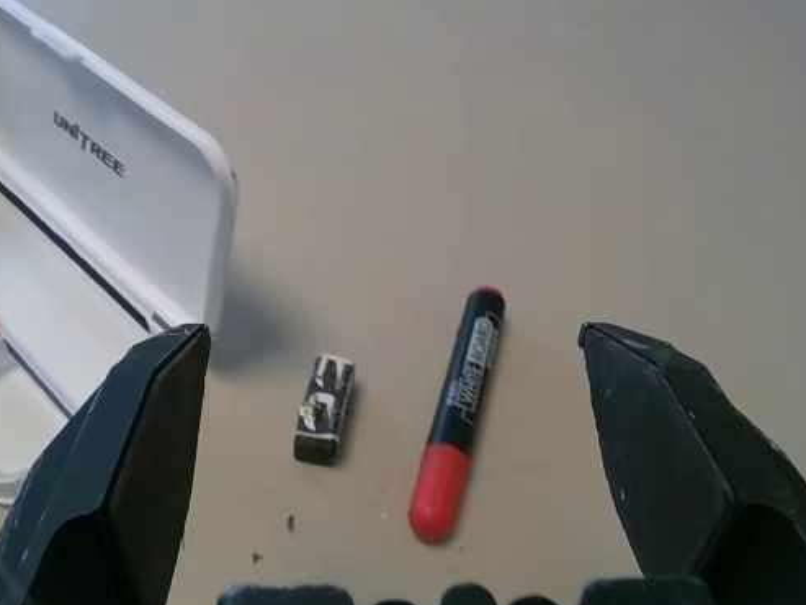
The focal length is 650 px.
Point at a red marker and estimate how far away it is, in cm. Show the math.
Location: (447, 457)
Edges: (437, 409), (477, 419)
Apparent span = sqrt((477 - 437)**2 + (419 - 409)**2) = 41 px
True span ~ 1.6 cm
Distance from the camera = focal length * true span / apparent span = 650 * 1.6 / 41 = 25.4 cm
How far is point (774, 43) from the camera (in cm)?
55.7
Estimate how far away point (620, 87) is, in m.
0.473
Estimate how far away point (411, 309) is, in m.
0.302
